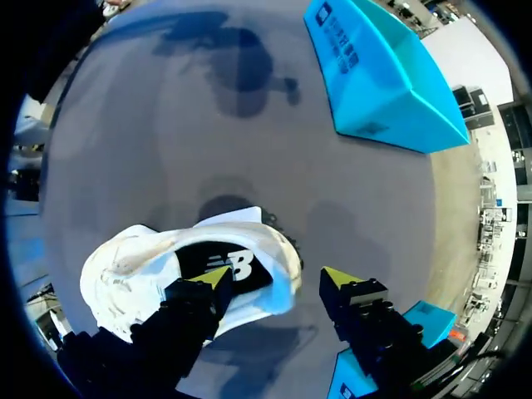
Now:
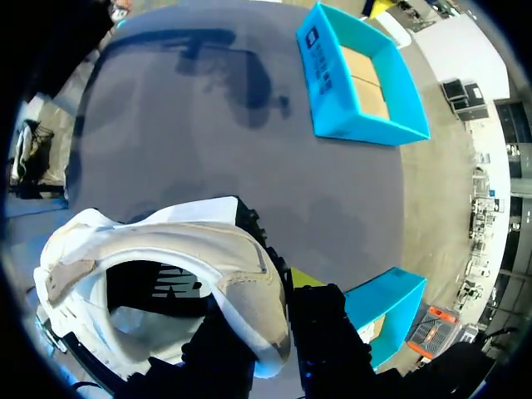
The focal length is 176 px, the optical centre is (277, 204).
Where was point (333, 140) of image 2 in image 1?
[359, 140]
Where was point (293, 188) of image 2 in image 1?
[306, 209]
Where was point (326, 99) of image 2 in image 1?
[351, 79]
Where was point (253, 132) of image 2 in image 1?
[245, 123]
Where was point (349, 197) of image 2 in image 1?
[380, 220]
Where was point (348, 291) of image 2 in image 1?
hidden
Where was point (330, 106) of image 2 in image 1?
[358, 88]
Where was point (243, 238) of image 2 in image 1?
moved
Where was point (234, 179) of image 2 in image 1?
[213, 196]
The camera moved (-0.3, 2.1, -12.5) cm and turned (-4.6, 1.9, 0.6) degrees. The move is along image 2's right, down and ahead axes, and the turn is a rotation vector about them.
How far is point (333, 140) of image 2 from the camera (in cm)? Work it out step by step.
In image 1: (359, 140)
Lens distortion: too large to triangulate
Estimated depth ≈ 37.6 cm
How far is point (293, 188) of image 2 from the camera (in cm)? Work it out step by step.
In image 1: (306, 209)
Lens distortion: small
Corrected for the turn = (306, 209) rotated by (4.6, -1.9, -0.6) degrees = (300, 195)
Parallax in x = 300 − 293 = 7 px, too small to triangulate
Estimated depth ≈ 35.4 cm
